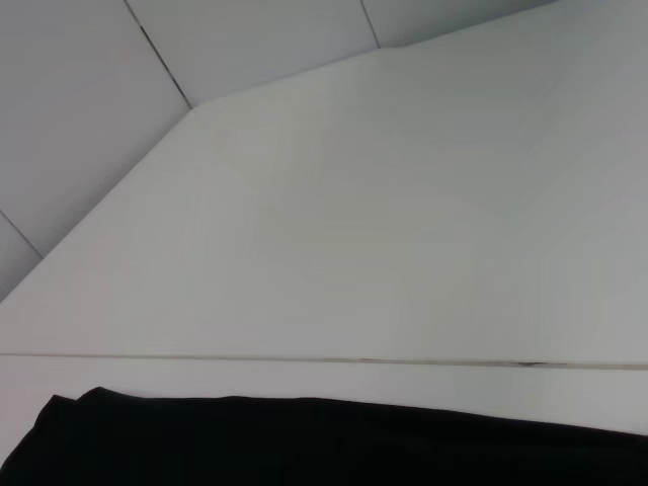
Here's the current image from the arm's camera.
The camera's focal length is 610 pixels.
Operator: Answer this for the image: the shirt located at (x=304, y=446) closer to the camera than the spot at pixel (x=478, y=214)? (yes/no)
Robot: yes
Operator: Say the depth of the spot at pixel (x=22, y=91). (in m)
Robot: roughly 0.853 m
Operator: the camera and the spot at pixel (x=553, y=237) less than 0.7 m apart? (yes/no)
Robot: yes
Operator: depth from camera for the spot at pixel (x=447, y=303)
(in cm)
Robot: roughly 43.4 cm
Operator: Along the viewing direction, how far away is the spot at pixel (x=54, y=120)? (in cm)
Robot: roughly 89.1 cm
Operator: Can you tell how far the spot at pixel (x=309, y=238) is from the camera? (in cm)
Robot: roughly 58.8 cm
